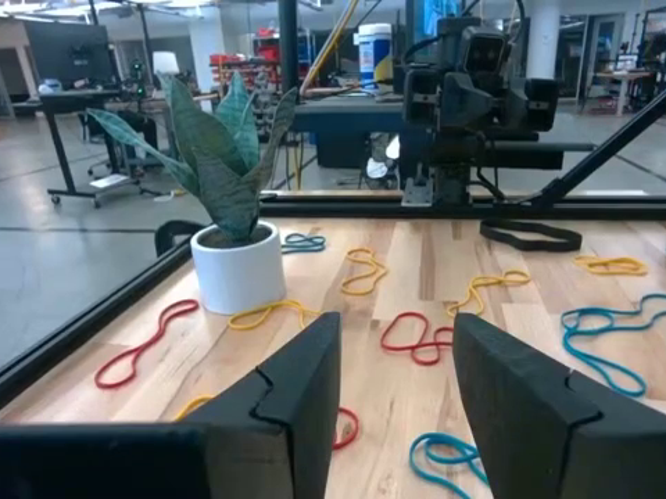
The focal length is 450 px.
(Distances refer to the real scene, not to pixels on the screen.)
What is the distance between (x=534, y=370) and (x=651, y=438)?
0.03 m

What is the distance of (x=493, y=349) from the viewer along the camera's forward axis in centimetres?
8.2

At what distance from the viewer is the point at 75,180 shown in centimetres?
438.5

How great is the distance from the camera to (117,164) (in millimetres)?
4605

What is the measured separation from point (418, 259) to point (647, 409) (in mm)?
526

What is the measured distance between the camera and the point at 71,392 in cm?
38.9

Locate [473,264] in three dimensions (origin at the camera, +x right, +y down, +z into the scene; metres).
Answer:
(0.178, 0.018, 0.558)

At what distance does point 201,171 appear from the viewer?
0.45 metres

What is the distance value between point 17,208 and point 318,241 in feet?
13.50

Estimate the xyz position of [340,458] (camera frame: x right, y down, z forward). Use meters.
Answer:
(0.006, 0.144, 0.307)

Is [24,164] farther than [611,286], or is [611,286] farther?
[24,164]

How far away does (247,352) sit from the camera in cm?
42.8

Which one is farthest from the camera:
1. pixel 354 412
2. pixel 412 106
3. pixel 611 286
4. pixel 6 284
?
pixel 6 284

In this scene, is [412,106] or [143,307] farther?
[412,106]

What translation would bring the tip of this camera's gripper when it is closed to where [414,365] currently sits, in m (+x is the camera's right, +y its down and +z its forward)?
(0.056, 0.082, 0.283)

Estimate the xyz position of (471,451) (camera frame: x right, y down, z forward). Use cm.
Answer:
(9.5, 13.9, 30.2)

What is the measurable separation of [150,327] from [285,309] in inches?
5.51

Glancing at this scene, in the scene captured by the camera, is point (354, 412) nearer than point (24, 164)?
Yes

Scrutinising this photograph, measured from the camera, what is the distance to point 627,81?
3.93 meters

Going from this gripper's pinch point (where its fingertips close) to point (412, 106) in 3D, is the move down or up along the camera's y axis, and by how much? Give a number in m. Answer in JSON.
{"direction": "up", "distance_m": 0.217}

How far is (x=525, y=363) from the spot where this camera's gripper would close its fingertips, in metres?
0.04

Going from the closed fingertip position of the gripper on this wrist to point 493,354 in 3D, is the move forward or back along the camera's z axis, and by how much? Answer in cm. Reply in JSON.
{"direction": "back", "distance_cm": 2.9}

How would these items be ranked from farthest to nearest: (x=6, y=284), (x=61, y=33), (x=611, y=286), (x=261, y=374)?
1. (x=61, y=33)
2. (x=6, y=284)
3. (x=611, y=286)
4. (x=261, y=374)

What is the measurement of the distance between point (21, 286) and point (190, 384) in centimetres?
273.5

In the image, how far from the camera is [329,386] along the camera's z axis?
84mm

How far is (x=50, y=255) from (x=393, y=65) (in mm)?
2556

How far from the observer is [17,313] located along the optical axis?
2.33 m
